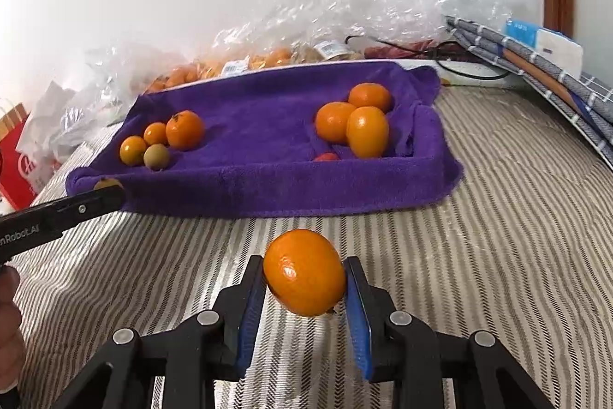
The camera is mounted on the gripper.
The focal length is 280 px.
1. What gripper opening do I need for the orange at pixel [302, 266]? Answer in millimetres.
29 mm
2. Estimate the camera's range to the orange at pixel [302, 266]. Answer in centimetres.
10.0 cm
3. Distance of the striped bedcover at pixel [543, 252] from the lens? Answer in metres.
0.132 m
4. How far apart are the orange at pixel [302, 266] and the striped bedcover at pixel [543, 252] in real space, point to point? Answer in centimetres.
15.8 cm
